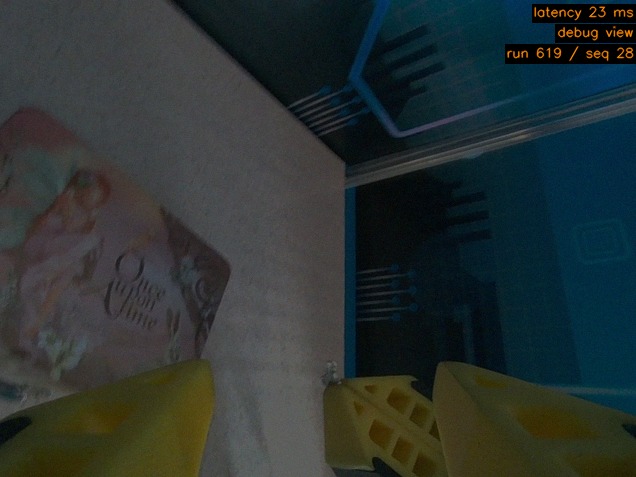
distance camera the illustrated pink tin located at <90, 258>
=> 31.3 cm
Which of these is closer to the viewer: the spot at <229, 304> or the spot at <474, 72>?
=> the spot at <229, 304>
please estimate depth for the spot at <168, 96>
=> 51.9 cm
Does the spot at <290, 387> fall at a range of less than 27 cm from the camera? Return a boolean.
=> false
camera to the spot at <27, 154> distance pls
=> 28.5 cm
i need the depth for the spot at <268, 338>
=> 60.8 cm
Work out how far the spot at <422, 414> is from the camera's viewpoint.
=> 18.8 cm
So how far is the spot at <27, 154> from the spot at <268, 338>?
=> 41.4 cm
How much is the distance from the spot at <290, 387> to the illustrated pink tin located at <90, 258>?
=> 41.5 cm
